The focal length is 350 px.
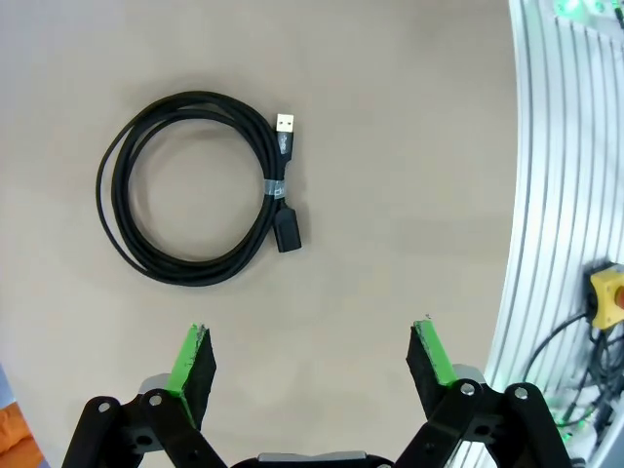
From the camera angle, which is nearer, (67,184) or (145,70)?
(145,70)

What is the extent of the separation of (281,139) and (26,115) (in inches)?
10.46

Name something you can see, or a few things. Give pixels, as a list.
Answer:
- coiled cable [190,188]
- small tie [275,186]

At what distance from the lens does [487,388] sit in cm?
9.8

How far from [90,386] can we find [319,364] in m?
0.264

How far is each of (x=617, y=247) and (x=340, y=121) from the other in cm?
50.6

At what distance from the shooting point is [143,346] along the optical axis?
0.303 m

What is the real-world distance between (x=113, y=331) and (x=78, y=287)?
5.6 cm

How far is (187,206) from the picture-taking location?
27.0cm

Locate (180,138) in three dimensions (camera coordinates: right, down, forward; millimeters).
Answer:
(-102, -80, 258)

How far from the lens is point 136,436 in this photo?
0.291 ft

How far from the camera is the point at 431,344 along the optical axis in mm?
121

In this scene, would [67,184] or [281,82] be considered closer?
[281,82]

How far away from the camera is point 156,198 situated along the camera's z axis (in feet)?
0.885

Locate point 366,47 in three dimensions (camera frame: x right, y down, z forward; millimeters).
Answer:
(41, -146, 238)

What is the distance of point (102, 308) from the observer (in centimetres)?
29.6

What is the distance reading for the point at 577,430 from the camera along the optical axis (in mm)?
408

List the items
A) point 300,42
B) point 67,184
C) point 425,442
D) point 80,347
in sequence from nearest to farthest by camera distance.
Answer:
point 425,442, point 300,42, point 67,184, point 80,347
